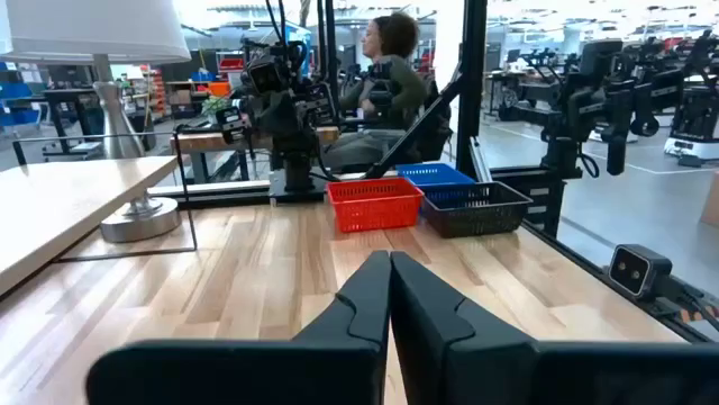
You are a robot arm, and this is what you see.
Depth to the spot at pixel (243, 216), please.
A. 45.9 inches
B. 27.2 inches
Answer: B
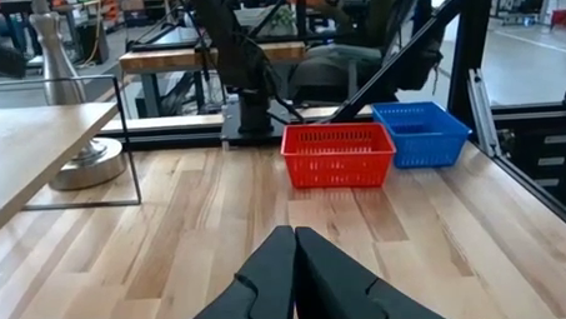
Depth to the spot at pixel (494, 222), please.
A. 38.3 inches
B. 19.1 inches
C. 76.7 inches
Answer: B
